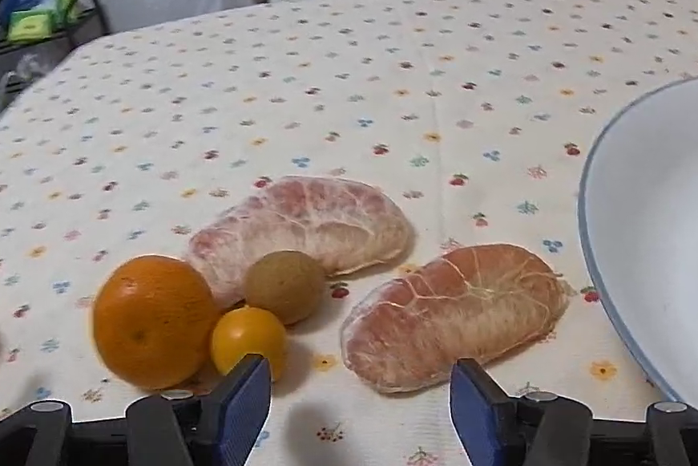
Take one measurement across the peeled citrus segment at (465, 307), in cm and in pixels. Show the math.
Actual size ≈ 7.2 cm
Edges: (346, 364), (549, 268)
Apparent size = √((549 − 346)² + (364 − 268)²) = 225 px
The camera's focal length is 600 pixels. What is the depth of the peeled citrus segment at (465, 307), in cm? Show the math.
Depth = focal length × actual size ÷ apparent size = 600 × 7.2 ÷ 225 = 19.2 cm
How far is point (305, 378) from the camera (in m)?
0.186
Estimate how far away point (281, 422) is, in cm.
17.5
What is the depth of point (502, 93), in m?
0.302
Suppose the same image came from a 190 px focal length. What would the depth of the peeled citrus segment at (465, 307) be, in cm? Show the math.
Depth = focal length × actual size ÷ apparent size = 190 × 7.2 ÷ 225 = 6.1 cm
